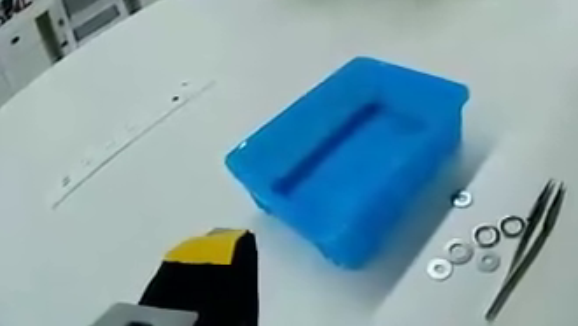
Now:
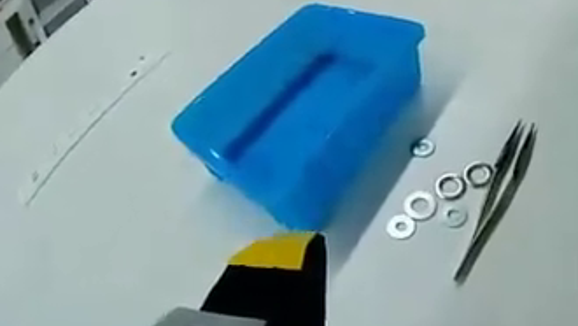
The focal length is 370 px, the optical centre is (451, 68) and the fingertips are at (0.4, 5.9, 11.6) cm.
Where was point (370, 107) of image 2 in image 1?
[416, 161]
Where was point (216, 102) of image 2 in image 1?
[269, 141]
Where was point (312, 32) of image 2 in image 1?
[362, 83]
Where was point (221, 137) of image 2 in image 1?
[272, 173]
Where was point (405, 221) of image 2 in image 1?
[443, 264]
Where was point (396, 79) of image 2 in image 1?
[440, 137]
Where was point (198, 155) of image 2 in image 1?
[248, 187]
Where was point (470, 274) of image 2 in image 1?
[500, 313]
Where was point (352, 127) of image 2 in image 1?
[400, 176]
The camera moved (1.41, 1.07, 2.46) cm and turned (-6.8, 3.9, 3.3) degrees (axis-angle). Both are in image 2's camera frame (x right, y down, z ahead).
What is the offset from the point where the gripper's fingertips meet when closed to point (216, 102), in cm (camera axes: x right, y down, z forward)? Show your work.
Match in image 1: (269, 141)
Lens distortion: too large to triangulate
Depth ≈ 22.7 cm
Right of the camera ≈ -17.0 cm
Down from the camera ≈ 2.5 cm
From the fingertips = (right, down, depth) - fingertips = (-17.0, 2.5, 22.7) - (0.4, 5.9, 11.6) = (-17.4, -3.4, 11.1) cm
Between the fingers? no
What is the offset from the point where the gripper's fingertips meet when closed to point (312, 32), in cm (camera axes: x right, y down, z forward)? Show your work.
Match in image 1: (362, 83)
Lens distortion: too large to triangulate
Depth ≈ 31.1 cm
Right of the camera ≈ -12.4 cm
Down from the camera ≈ -3.2 cm
From the fingertips = (right, down, depth) - fingertips = (-12.4, -3.2, 31.1) - (0.4, 5.9, 11.6) = (-12.8, -9.1, 19.5) cm
Between the fingers? no
